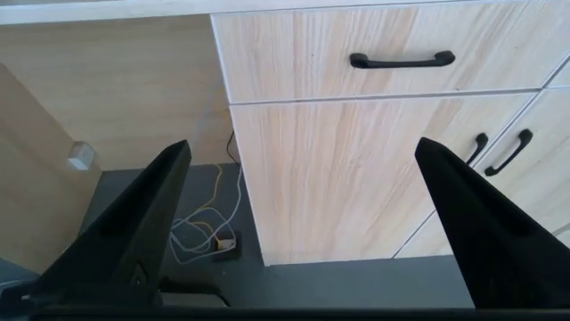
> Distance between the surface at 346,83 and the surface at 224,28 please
Measured point to point, the surface at 346,83 and the surface at 224,28 are 0.147 meters apart.
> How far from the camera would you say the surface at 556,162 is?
Along the camera's viewing axis, the surface at 556,162 is 0.559 meters out.
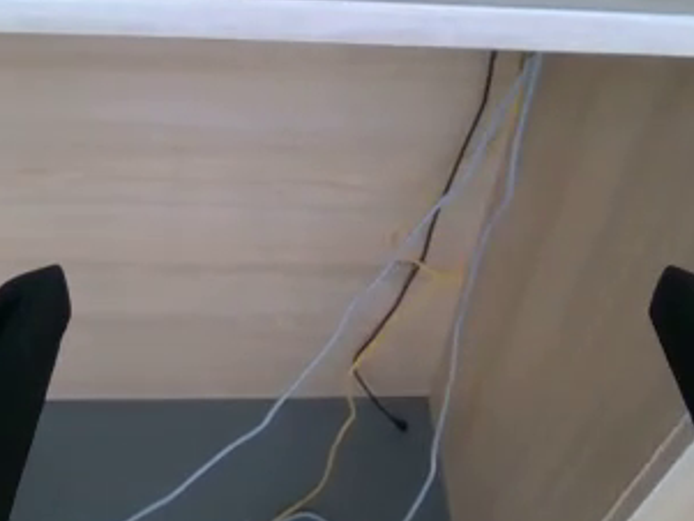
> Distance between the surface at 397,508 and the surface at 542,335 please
Measured point to point, the surface at 397,508 and the surface at 542,335 are 0.488 meters apart.
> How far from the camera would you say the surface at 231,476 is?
Along the camera's viewing axis, the surface at 231,476 is 1.233 meters out.
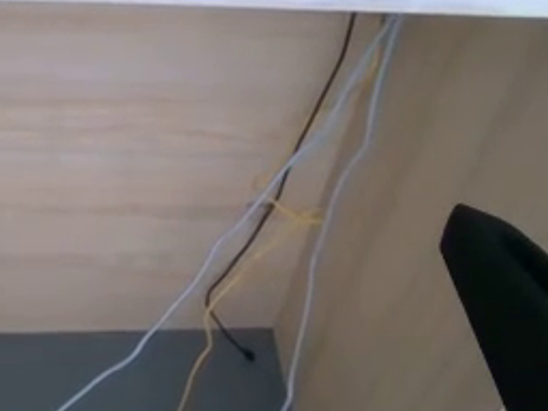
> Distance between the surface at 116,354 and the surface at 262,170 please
Measured point to point, the surface at 116,354 and the surface at 262,170 are 0.454 meters apart.
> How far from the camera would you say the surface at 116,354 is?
Along the camera's viewing axis, the surface at 116,354 is 1.277 meters out.
